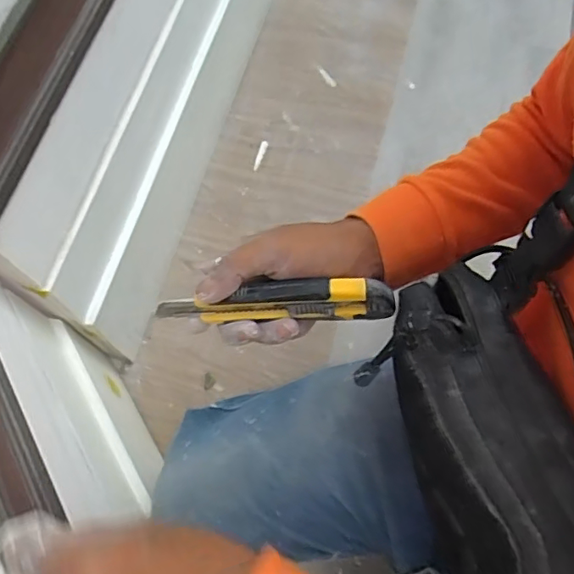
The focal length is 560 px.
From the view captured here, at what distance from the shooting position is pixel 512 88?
3.665 ft

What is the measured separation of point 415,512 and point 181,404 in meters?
0.455

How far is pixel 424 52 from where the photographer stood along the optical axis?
1.095 metres

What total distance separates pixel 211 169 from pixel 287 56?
0.302 m

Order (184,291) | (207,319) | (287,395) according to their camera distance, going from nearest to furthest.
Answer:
(207,319) → (287,395) → (184,291)

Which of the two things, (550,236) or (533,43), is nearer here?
(550,236)

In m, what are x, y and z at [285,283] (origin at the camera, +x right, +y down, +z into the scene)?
(-0.001, -0.002, 0.381)

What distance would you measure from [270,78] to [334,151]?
21.1 cm

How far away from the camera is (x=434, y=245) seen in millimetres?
419

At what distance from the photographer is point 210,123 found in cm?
126.8

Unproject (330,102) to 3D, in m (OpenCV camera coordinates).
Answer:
(0.084, -0.360, 1.083)

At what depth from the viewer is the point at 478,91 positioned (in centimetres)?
110.2

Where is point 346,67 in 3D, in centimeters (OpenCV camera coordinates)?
(11.9, -44.2, 111.6)

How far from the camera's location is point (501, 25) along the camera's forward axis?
45.32 inches

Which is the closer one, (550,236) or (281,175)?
(550,236)

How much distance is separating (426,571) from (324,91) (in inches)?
34.56

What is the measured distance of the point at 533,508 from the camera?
0.934ft

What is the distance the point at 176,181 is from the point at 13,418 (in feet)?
3.140

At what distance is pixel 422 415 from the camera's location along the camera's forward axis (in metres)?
0.345

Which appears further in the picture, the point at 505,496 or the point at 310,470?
the point at 310,470

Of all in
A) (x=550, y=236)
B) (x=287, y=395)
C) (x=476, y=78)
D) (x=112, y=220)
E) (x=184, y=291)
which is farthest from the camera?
(x=476, y=78)

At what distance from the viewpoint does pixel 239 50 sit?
1202 mm

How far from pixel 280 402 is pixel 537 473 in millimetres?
312
